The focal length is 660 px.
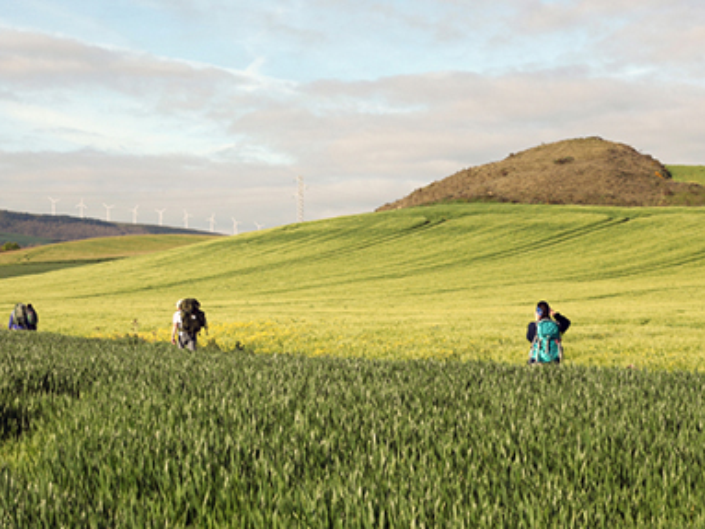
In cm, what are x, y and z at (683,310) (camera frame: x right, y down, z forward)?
(1496, 208, 2972)

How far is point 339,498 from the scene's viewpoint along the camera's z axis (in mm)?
3232

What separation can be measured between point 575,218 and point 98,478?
75.9m

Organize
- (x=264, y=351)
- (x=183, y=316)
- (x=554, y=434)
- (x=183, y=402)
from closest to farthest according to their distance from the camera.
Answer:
(x=554, y=434)
(x=183, y=402)
(x=183, y=316)
(x=264, y=351)

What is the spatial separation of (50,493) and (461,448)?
2441 millimetres

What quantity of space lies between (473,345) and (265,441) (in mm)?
16660

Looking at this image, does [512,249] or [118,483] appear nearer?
[118,483]

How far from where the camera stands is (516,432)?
4.72 m

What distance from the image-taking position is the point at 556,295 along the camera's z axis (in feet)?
134

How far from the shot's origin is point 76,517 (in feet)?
9.78

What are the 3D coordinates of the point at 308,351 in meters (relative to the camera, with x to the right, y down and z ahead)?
(-1.41, 2.75, 20.84)

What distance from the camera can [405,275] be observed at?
187ft

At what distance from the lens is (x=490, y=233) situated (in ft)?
238

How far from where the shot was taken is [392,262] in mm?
63200

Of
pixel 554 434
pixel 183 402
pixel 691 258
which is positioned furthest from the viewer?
pixel 691 258

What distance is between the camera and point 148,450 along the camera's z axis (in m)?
3.96

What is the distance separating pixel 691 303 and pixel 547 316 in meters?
25.2

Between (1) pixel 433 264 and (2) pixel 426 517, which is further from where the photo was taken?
(1) pixel 433 264

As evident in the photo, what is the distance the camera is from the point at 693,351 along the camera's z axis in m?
17.6

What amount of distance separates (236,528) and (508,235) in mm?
69985

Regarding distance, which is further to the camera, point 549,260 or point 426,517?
point 549,260

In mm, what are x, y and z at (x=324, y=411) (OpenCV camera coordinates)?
(-223, 1182, 5265)

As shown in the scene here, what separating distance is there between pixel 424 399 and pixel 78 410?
2.99m
